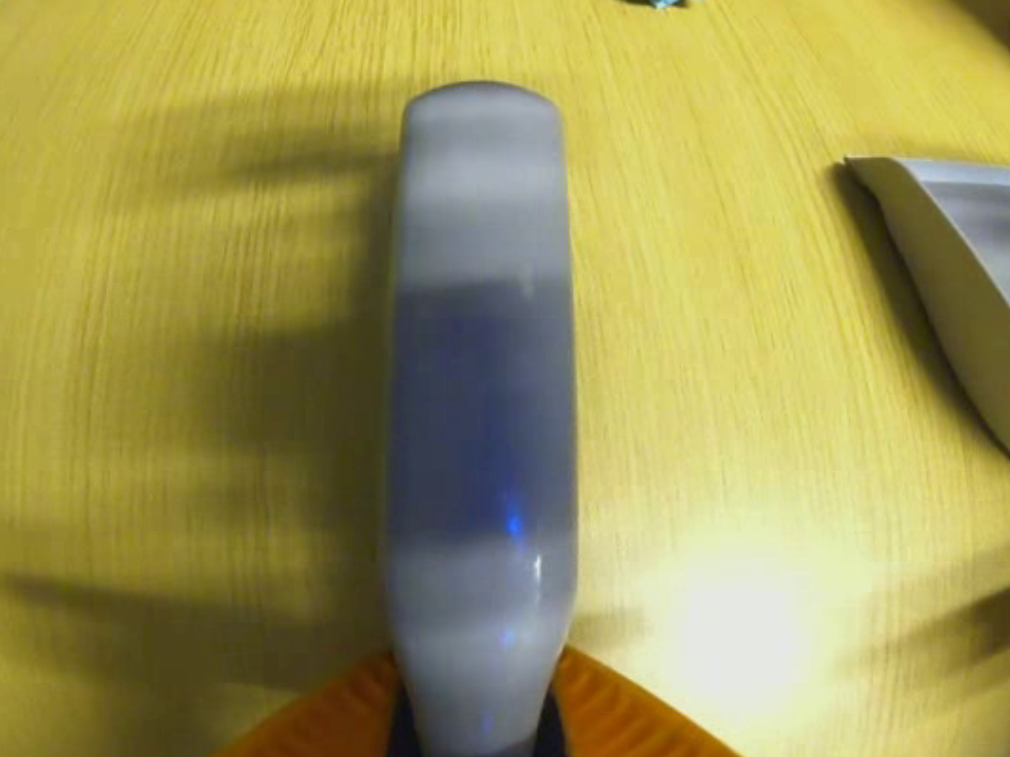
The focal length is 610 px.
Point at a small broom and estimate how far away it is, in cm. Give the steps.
Position in the image: (481, 403)
Opposite edges: (384, 565), (576, 565)
Span in pixels = 576 − 384 = 192 px
True span ≈ 3.4 cm
Depth = focal length × true span / span in pixels = 610 × 3.4 / 192 = 10.8 cm
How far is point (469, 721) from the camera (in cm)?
9.2
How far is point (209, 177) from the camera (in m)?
0.183
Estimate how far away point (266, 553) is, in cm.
14.9
